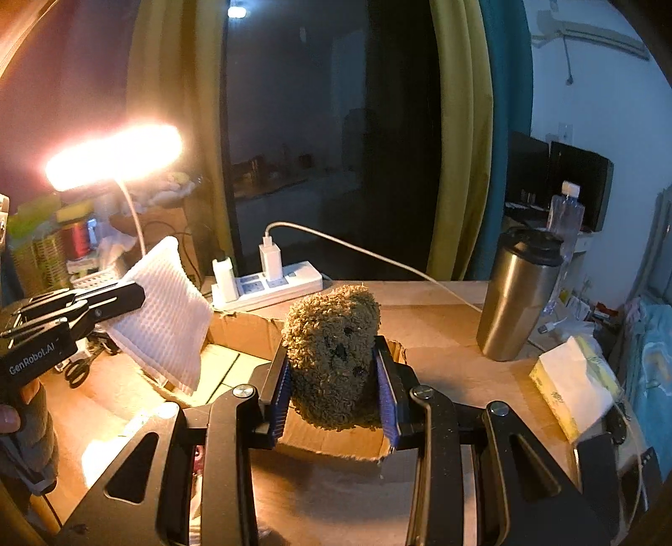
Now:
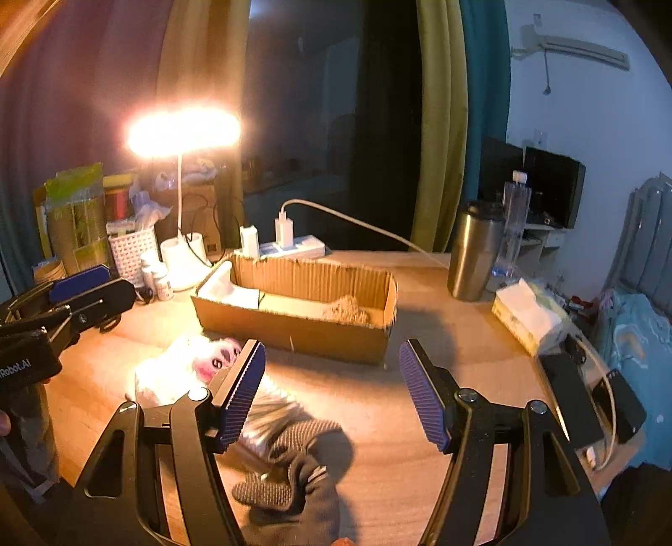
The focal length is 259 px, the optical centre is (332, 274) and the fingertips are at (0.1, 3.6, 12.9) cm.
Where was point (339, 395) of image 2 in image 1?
[318, 517]
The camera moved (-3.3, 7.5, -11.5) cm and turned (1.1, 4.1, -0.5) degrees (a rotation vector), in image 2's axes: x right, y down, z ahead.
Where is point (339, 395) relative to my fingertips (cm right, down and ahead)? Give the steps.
Match in image 1: (318, 517)
Lens distortion: too large to triangulate
Estimated depth ~ 25.7 cm
Right of the camera ~ 0.8 cm
Down from the camera ~ 13.0 cm
Offset = (right, down, depth) - fingertips = (0.8, 13.0, 25.7) - (0.1, 3.6, 12.9) = (0.7, 9.4, 12.8) cm
Between the fingers? no
